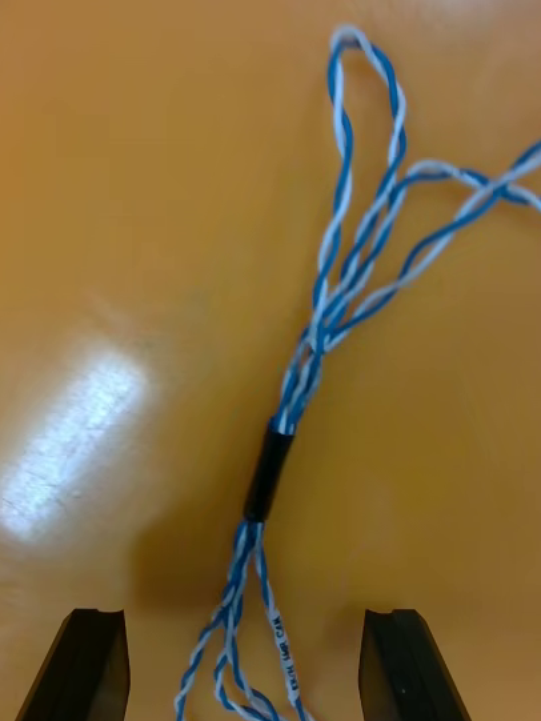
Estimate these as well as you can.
Input: From the camera, how far is pixel [87, 327]? Roughly is fine.
Output: 10 centimeters
Input: If you stretched a string from pixel [540, 588] straight to pixel [124, 281], how long would it be? Roughly is fine.
Output: 10 centimeters
Input: What is the depth value of pixel [540, 588]? Roughly is fine.
Output: 11 centimeters
Input: What's the z-distance of pixel [73, 443] from the camera? Roughly is fine.
Output: 10 centimeters
Input: Please verify whether the lens is less than 20 centimeters from pixel [124, 281]. Answer yes or no.
Output: yes
Input: From the camera's point of view, is pixel [64, 76] more than 5 centimeters away? Answer yes or no.
Output: yes
Input: How far does the camera sit from pixel [427, 11]? Roughly is fine.
Output: 8 centimeters
